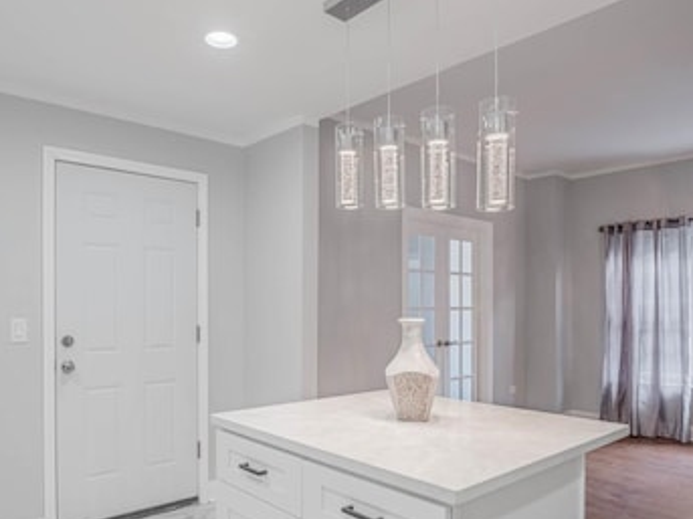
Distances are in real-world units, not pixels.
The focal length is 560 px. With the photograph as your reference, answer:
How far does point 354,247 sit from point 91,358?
177 cm

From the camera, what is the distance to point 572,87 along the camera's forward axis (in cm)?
355

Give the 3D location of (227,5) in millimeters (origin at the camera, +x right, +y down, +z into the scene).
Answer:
(-475, -978, 2247)

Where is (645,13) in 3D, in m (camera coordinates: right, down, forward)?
(1.31, -1.07, 2.70)

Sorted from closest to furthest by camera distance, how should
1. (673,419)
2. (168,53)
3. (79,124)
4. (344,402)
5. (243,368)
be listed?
(344,402)
(168,53)
(79,124)
(243,368)
(673,419)

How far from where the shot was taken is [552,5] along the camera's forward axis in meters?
2.35

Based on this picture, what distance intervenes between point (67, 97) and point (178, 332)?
146cm

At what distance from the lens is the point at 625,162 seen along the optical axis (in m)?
5.55

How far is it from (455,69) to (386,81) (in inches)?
16.0

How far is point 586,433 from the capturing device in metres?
1.62

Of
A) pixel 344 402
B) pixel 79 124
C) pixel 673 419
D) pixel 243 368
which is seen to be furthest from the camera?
pixel 673 419

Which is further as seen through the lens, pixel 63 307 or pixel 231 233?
pixel 231 233

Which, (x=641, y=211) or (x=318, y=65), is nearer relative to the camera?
(x=318, y=65)

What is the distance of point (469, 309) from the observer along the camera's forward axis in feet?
16.5

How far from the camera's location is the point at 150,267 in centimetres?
329

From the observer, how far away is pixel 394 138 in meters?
1.87

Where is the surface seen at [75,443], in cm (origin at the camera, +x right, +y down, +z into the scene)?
(-152, 103, 291)

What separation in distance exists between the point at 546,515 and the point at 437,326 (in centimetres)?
313

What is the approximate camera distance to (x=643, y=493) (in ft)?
12.4

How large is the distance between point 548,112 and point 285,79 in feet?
6.39

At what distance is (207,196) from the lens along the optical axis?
11.8 feet

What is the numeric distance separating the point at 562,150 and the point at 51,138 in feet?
13.1

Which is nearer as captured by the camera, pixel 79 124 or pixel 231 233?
pixel 79 124
